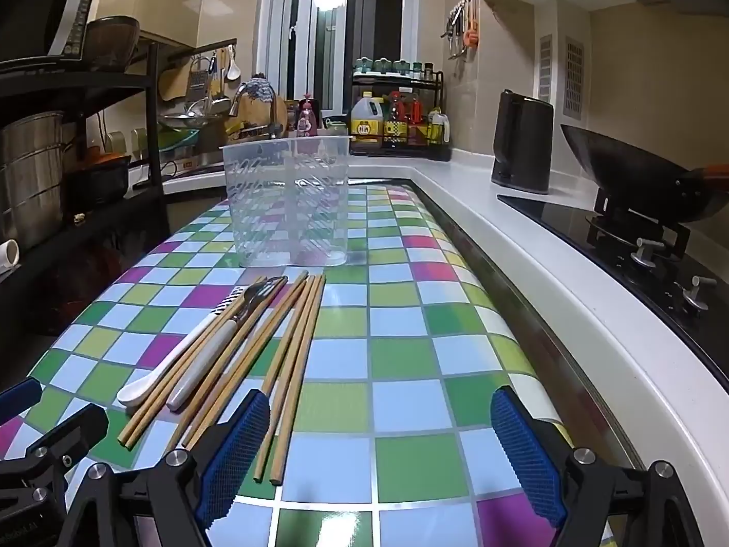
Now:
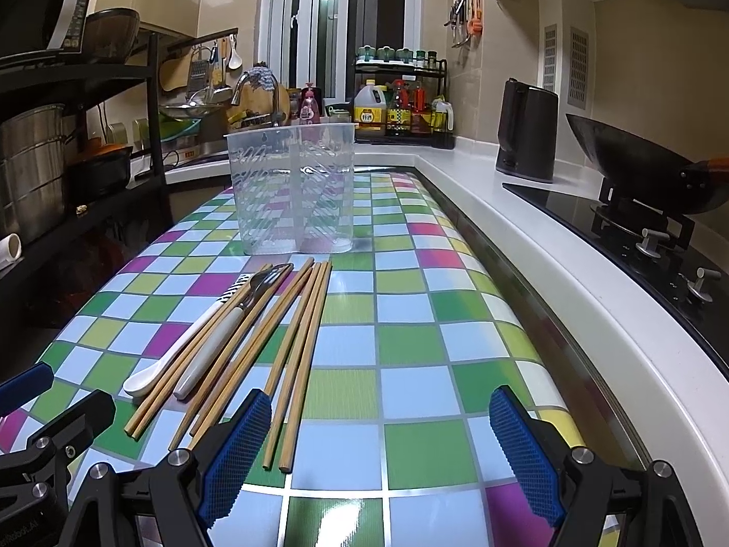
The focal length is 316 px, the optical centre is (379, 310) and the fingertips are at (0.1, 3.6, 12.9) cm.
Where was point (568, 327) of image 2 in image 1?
[563, 340]
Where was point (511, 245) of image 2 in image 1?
[506, 258]
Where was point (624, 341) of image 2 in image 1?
[617, 353]
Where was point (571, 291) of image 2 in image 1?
[565, 304]
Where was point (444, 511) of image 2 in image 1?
[435, 524]
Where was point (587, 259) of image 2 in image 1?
[582, 271]
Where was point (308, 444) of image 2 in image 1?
[299, 457]
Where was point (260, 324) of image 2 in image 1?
[254, 336]
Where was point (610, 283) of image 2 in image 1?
[605, 294]
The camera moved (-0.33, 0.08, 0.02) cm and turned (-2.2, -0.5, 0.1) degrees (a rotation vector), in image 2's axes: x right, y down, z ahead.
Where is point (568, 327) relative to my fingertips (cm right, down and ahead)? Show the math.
Match in image 1: (563, 340)
Lens distortion: too large to triangulate
Depth ≈ 22.5 cm
Right of the camera ≈ 15.6 cm
Down from the camera ≈ 1.4 cm
Offset = (right, down, depth) - fingertips = (15.6, 1.4, 22.5) - (0.1, 3.6, 12.9) = (15.5, -2.2, 9.6) cm
Is that point where the fingertips would close? no
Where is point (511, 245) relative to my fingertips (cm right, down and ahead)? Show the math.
Match in image 1: (506, 258)
Lens distortion: small
Corrected for the turn = (506, 258) rotated by (2.2, 0.5, -0.1) degrees = (510, 245)
Disparity in x = 510 - 511 = -1 px, too small to triangulate
Depth ≈ 32.2 cm
Right of the camera ≈ 14.7 cm
Down from the camera ≈ -7.2 cm
Offset = (right, down, depth) - fingertips = (14.7, -7.2, 32.2) - (0.1, 3.6, 12.9) = (14.6, -10.8, 19.3) cm
Is that point where the fingertips would close? no
